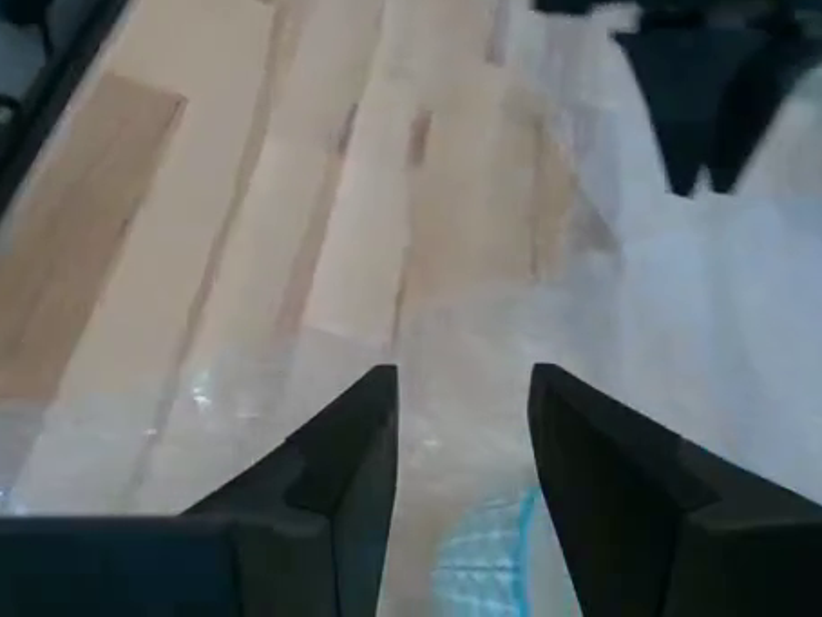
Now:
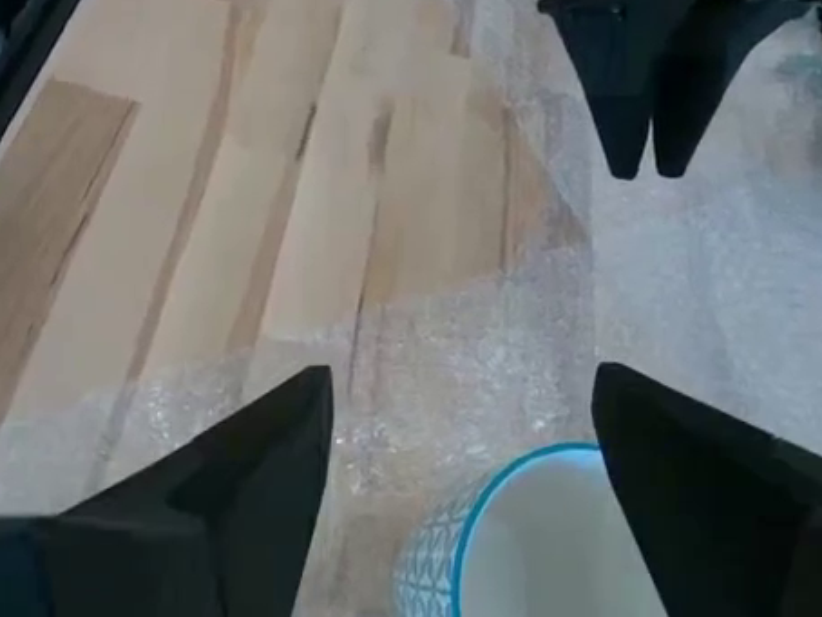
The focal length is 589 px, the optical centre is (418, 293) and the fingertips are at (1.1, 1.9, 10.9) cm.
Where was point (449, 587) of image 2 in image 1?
[512, 564]
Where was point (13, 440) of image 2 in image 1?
[65, 418]
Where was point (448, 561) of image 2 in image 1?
[508, 540]
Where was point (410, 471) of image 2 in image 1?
[447, 463]
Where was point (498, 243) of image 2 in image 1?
[530, 246]
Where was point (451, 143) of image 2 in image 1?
[486, 148]
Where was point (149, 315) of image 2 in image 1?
[196, 306]
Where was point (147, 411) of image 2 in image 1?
[194, 396]
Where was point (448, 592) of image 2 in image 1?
[510, 569]
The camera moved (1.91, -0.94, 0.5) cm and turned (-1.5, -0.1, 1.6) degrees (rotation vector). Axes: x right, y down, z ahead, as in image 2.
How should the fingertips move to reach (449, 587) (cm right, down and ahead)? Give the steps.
Match in image 1: (512, 564)
Lens distortion: small
Without the rotation = (512, 564) rotated by (1.5, 0.1, -1.6) degrees = (519, 543)
Shift in x = 519 - 449 = 70 px
Pixels from centre = 519 - 418 = 101 px
Depth = (focal length * move right - pixels from centre * move ahead) / shift = (589 * 1.91 - 101 * 0.5) / 70 = (1124.99 - 50.5) / 70 = 1074.49 / 70 = 15.3 cm
Right of the camera = (x - centre x) * depth / focal length = (449 - 418) * 15.3 / 589 = 0.8 cm
Down from the camera = (y - centre y) * depth / focal length = (587 - 293) * 15.3 / 589 = 7.6 cm
From the fingertips = (right, down, depth) - fingertips = (0.8, 7.6, 15.3) - (1.1, 1.9, 10.9) = (-0.3, 5.7, 4.4) cm
If I closed now, would that point be between the fingertips? no
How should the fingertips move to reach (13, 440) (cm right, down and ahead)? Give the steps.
Match in image 1: (65, 418)
Lens distortion: small
Without the rotation = (65, 418) rotated by (1.5, 0.1, -1.6) degrees = (72, 412)
Shift in x = 72 - 13 = 59 px
Pixels from centre = 72 - 418 = -346 px
Depth = (focal length * move right - pixels from centre * move ahead) / shift = (589 * 1.91 - (-346) * 0.5) / 59 = (1124.99 - (-173)) / 59 = 1297.99 / 59 = 22.0 cm
Right of the camera ≈ -15.4 cm
Down from the camera ≈ 5.6 cm
From the fingertips = (right, down, depth) - fingertips = (-15.4, 5.6, 22.0) - (1.1, 1.9, 10.9) = (-16.5, 3.7, 11.1) cm
If I closed now, would that point be between the fingertips? no
